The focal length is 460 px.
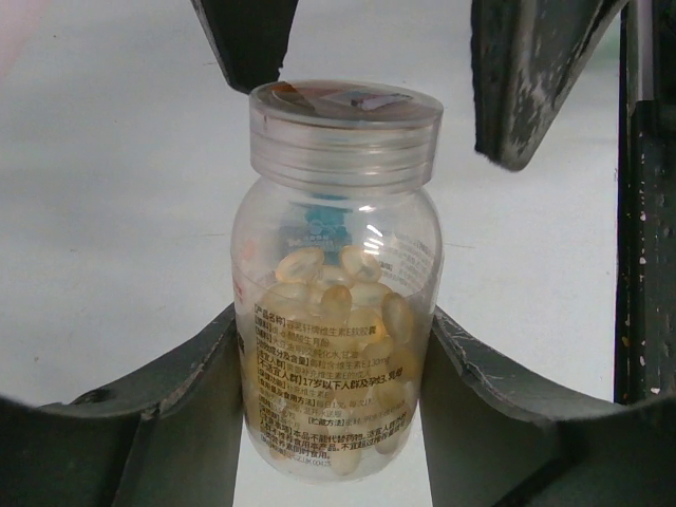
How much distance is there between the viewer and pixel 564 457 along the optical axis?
5.0 centimetres

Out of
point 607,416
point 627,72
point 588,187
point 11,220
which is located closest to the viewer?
point 607,416

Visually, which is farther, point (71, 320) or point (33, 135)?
point (33, 135)

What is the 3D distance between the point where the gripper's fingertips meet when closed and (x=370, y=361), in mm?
50

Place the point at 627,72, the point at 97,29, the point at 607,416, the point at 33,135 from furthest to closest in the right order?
the point at 97,29, the point at 33,135, the point at 627,72, the point at 607,416

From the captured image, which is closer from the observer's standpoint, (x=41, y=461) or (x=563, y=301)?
(x=41, y=461)

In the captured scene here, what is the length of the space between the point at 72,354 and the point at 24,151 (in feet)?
0.90

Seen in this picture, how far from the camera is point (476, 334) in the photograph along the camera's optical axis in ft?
1.02

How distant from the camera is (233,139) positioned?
440 mm

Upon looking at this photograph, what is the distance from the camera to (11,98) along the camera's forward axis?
0.57m

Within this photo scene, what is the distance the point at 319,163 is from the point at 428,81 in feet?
1.18

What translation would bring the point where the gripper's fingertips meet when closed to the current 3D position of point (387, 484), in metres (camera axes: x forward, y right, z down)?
(0.142, 0.032, 0.130)

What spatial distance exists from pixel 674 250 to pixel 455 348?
0.28 metres

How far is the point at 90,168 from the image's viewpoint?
0.48 meters

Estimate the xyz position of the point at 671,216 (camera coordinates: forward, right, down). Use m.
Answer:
(0.303, 0.226, -0.025)

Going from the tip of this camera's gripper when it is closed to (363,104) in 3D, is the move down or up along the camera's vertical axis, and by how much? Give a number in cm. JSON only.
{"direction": "up", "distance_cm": 4.8}

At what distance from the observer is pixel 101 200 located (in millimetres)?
458

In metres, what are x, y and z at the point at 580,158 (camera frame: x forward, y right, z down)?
(0.340, 0.184, -0.072)

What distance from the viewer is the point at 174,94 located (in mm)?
488

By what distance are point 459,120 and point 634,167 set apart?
0.14 m

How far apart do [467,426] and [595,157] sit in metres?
0.32

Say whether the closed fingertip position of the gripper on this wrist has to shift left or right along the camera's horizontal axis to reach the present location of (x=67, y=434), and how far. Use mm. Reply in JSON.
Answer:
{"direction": "left", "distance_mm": 27}

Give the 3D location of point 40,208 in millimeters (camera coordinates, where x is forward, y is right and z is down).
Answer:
(479, -313, -47)

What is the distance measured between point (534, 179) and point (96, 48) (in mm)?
539

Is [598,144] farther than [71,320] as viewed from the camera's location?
No

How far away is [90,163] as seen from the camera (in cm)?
48.4

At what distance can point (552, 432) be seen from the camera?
0.160 feet
